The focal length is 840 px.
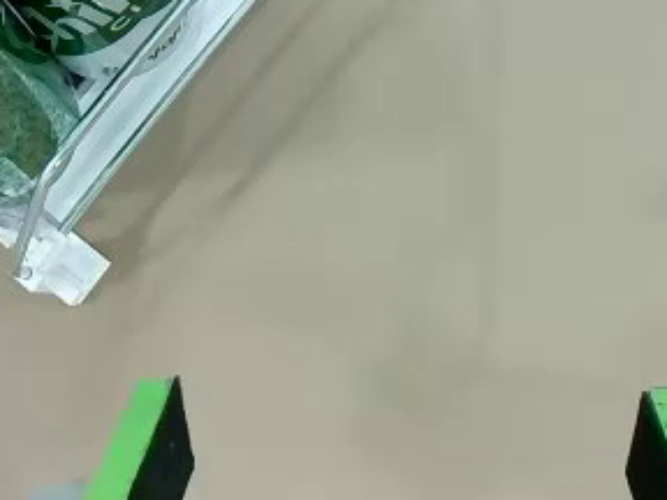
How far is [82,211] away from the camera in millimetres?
258

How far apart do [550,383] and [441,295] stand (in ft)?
0.156

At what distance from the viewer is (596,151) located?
10.82 inches

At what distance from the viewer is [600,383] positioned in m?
0.270

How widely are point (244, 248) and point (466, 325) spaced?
0.249 feet

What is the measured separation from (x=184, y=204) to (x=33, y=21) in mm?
89

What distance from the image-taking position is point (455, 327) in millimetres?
268

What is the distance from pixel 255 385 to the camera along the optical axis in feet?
0.863

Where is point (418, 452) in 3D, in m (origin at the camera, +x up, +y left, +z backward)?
(-0.066, -0.027, -0.265)

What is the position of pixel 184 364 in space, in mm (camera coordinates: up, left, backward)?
(-37, 48, -262)

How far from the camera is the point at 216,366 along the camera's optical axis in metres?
0.263

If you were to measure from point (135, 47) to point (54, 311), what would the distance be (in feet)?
0.293

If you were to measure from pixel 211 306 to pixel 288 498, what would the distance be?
6.7cm

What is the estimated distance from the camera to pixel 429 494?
10.43 inches

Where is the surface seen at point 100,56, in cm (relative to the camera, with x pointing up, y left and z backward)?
(5.3, 6.6, -22.5)

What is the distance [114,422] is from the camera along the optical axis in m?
0.260

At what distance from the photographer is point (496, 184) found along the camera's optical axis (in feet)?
0.892

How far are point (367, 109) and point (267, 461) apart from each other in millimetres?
119
